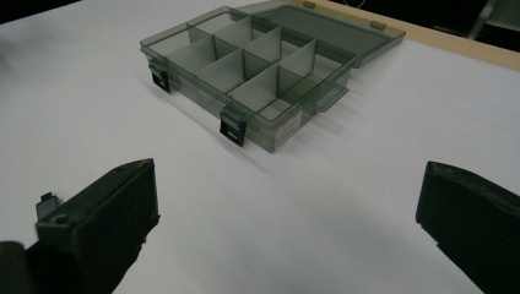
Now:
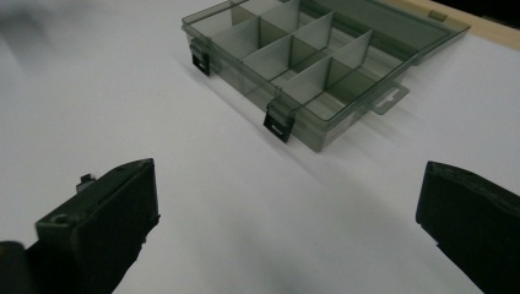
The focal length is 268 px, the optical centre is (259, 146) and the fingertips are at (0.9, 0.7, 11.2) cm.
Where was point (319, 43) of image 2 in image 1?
[271, 56]
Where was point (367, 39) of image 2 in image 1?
[312, 48]
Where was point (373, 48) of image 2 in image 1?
[320, 56]
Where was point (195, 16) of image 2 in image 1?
[153, 38]
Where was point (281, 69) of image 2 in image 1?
[237, 81]
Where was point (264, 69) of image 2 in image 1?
[219, 81]
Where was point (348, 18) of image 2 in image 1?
[296, 32]
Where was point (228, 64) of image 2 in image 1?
[186, 79]
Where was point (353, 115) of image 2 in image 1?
[302, 115]
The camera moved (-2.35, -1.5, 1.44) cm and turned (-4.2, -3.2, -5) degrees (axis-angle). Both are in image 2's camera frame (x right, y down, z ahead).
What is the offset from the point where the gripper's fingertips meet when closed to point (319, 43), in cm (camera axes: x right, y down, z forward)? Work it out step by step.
Same point in image 1: (271, 56)
Lens distortion: small
Corrected for the turn = (271, 56) rotated by (4.2, 3.2, 5) degrees = (296, 35)
Parallax in x = 296 - 319 = -23 px
Pixels from centre = 296 - 259 = 37 px
Depth = (focal length · move right - pixels from centre · move ahead) / parallax = (268 · (-2.35) - 37 · 1.44) / (-23) = (-629.8 - 53.28) / (-23) = -683.08 / (-23) = 29.7 cm
Right of the camera ≈ 6.7 cm
Down from the camera ≈ -11.6 cm
Offset = (right, down, depth) - fingertips = (6.7, -11.6, 29.7) - (0.9, 0.7, 11.2) = (5.8, -12.3, 18.5) cm
Between the fingers? no
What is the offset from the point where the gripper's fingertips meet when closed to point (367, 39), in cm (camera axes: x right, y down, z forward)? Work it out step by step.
Same point in image 1: (312, 48)
Lens distortion: small
Corrected for the turn = (312, 48) rotated by (4.2, 3.2, 5) degrees = (339, 29)
Parallax in x = 339 - 367 = -28 px
Pixels from centre = 339 - 259 = 80 px
Depth = (focal length · move right - pixels from centre · move ahead) / parallax = (268 · (-2.35) - 80 · 1.44) / (-28) = (-629.8 - 115.2) / (-28) = -745 / (-28) = 26.6 cm
Right of the camera = (x - centre x) · depth / focal length = (367 - 259) · 26.6 / 268 = 10.7 cm
Down from the camera = (y - centre y) · depth / focal length = (39 - 146) · 26.6 / 268 = -10.6 cm
Offset = (right, down, depth) - fingertips = (10.7, -10.6, 26.6) - (0.9, 0.7, 11.2) = (9.8, -11.3, 15.4) cm
Between the fingers? no
